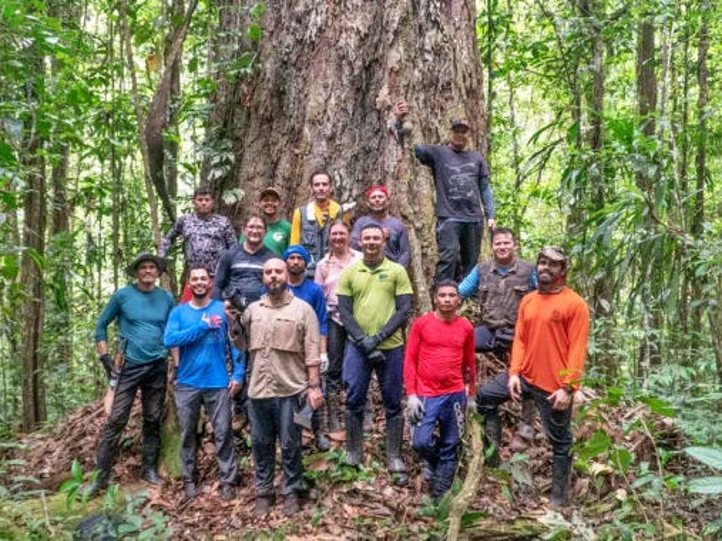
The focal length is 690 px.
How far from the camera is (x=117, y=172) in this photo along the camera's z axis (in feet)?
31.0

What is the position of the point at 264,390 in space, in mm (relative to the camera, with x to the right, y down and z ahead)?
(-774, 960, 5482)

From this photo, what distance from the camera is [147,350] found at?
6.23m

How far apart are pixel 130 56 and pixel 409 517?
15.1 ft

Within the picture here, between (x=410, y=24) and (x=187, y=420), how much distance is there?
4661mm

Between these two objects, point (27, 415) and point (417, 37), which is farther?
point (27, 415)

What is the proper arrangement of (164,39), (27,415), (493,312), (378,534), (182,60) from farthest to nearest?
(182,60) → (27,415) → (164,39) → (493,312) → (378,534)

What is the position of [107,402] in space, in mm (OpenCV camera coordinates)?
(-2291, 1190, 6169)

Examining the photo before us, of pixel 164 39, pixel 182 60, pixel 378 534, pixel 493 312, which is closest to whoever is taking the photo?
pixel 378 534

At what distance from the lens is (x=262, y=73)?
765 centimetres

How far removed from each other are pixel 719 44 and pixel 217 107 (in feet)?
27.4

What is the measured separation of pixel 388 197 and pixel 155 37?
134 inches

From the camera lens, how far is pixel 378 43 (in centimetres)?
733

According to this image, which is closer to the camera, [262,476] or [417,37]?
[262,476]

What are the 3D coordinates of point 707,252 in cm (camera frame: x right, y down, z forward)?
(277, -14, 559)

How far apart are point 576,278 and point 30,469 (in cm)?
676

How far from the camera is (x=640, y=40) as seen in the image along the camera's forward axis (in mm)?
10915

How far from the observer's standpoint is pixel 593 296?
9.56m

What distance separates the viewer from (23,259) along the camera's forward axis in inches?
375

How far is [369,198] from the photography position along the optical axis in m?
6.34

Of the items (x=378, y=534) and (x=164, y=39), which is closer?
(x=378, y=534)

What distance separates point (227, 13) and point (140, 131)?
2.24m

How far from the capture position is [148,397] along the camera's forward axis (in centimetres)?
638
